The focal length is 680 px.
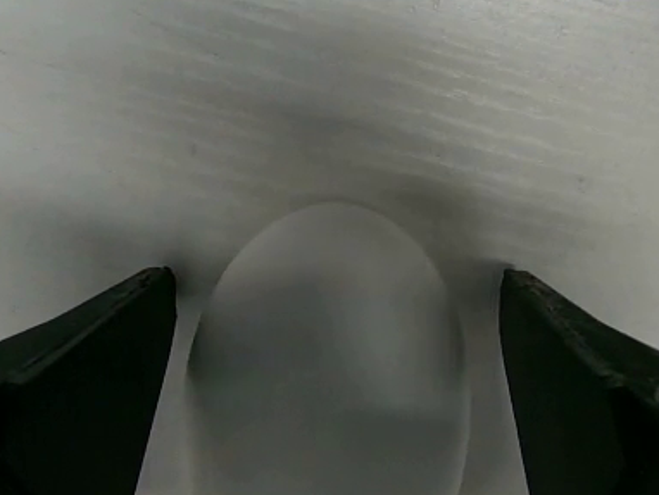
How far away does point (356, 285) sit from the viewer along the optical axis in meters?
0.14

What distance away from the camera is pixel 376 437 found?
0.477 ft

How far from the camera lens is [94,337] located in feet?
0.36

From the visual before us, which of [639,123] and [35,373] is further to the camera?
[639,123]

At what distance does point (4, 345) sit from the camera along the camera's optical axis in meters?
0.10

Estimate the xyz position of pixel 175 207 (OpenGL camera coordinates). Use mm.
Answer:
(-33, 9, -146)

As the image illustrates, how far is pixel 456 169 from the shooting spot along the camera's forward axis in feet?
0.46

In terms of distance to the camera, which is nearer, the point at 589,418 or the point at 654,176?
the point at 589,418

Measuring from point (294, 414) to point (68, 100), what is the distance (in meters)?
0.08

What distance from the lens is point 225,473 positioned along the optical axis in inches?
5.88

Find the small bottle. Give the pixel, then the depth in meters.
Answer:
[328,385], 0.143 meters

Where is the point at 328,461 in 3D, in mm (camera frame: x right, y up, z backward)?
(0, -45, -146)

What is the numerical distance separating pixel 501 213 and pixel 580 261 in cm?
2.1

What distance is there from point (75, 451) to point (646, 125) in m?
0.12

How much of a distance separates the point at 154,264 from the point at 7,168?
0.04 meters

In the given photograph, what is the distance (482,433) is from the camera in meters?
0.16

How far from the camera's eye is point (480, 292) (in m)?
0.15

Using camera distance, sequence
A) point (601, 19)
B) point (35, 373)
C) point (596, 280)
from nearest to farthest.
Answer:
point (35, 373), point (601, 19), point (596, 280)
